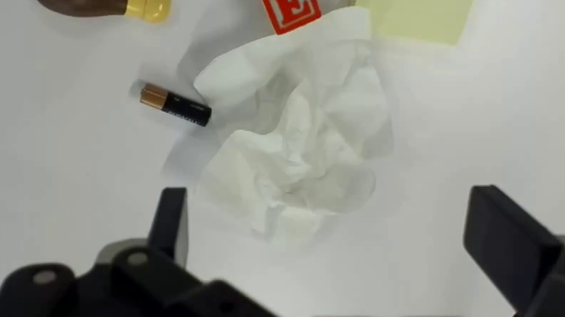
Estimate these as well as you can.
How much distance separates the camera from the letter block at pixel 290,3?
306 mm
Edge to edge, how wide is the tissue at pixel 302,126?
124 mm
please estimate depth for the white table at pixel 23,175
371 mm
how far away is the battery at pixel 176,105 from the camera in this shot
343 mm
